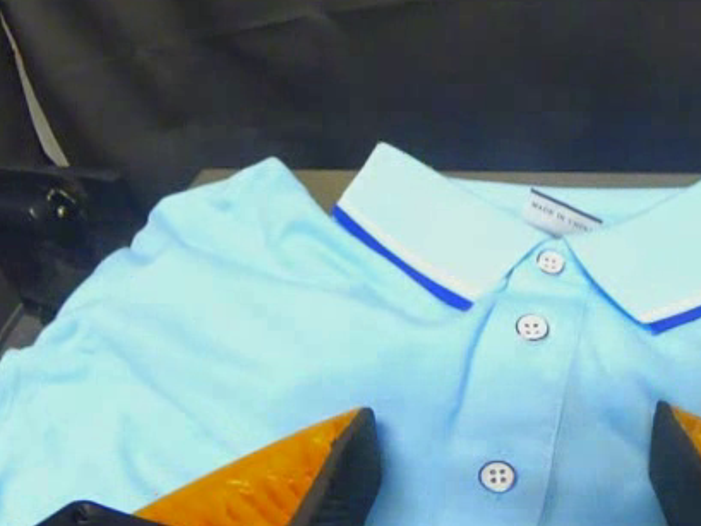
Prompt: Let me know the depth of pixel <381, 240>. Answer in cm. Answer in JSON.
Response: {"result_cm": 20.6}

Prompt: Let me know the depth of the polo shirt at <515, 369>. Answer in cm. Answer in JSON.
Response: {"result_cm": 15.0}

Prompt: Let me know the depth of the black cloth wall at <515, 26>. Answer in cm. Answer in JSON.
Response: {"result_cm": 68.5}

Prompt: Let me know the depth of the small white tag at <561, 213>. Answer in cm. Answer in JSON.
Response: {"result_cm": 19.1}

Prompt: Let me know the depth of pixel <125, 204>. Answer in cm. Answer in JSON.
Response: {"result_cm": 38.2}

Prompt: Let me know the depth of pixel <216, 196>. Answer in cm. Answer in JSON.
Response: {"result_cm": 27.7}

